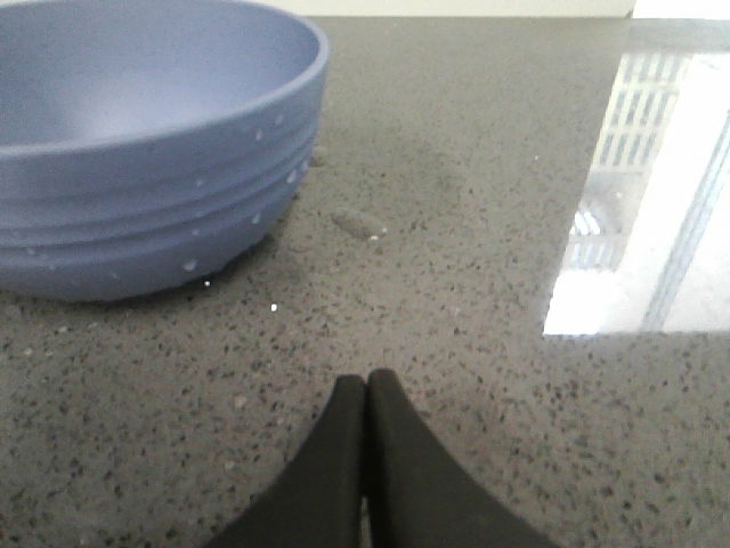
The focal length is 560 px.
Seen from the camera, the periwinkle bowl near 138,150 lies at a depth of 12.0 centimetres.
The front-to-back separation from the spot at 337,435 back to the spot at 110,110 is 13.5 centimetres.
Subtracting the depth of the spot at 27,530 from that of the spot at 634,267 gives 8.8 centimetres.
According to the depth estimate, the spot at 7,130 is 20.0 centimetres from the camera.
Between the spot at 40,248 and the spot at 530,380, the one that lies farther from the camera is the spot at 530,380.
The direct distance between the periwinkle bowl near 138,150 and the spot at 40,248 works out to 3.8 centimetres.
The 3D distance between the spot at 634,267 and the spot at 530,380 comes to 7.8 centimetres.
